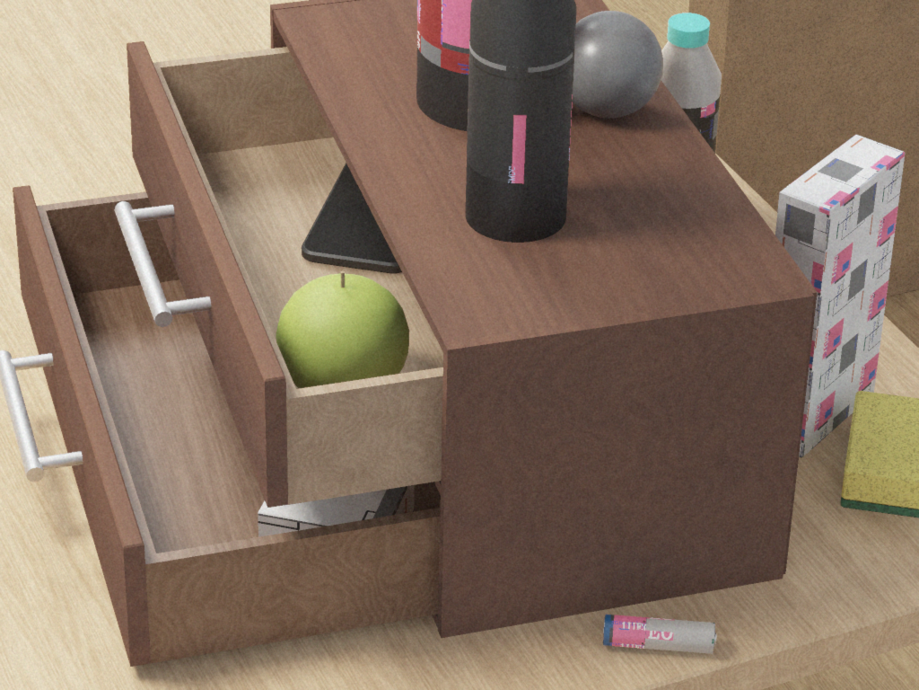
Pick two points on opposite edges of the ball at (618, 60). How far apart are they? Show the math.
Actual span ≈ 6.5 cm
Edges: (616, 116), (621, 11)
Apparent span = sqrt((621 - 616)^2 + (116 - 11)^2) = 105 px
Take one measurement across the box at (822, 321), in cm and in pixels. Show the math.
Actual span ≈ 20.4 cm
Edges: (805, 453), (846, 142)
Apparent span = sqrt((846 - 805)^2 + (453 - 142)^2) = 314 px
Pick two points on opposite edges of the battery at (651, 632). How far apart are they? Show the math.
Actual span ≈ 6.5 cm
Edges: (604, 629), (716, 638)
Apparent span = sqrt((716 - 604)^2 + (638 - 629)^2) = 112 px
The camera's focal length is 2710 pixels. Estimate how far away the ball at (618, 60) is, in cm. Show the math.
Depth = focal length * actual span / apparent span = 2710 * 6.5 / 105 = 167.8 cm
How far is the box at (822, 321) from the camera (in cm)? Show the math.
Depth = focal length * actual span / apparent span = 2710 * 20.4 / 314 = 176.1 cm
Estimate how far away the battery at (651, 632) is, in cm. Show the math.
Depth = focal length * actual span / apparent span = 2710 * 6.5 / 112 = 157.3 cm
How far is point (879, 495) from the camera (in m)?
1.706
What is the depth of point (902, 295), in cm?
319.5
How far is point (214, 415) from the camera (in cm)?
176.9
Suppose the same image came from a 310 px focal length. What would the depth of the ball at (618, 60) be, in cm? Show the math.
Depth = focal length * actual span / apparent span = 310 * 6.5 / 105 = 19.2 cm
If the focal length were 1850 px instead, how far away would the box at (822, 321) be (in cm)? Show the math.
Depth = focal length * actual span / apparent span = 1850 * 20.4 / 314 = 120.2 cm
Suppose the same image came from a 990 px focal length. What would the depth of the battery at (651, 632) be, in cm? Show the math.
Depth = focal length * actual span / apparent span = 990 * 6.5 / 112 = 57.5 cm
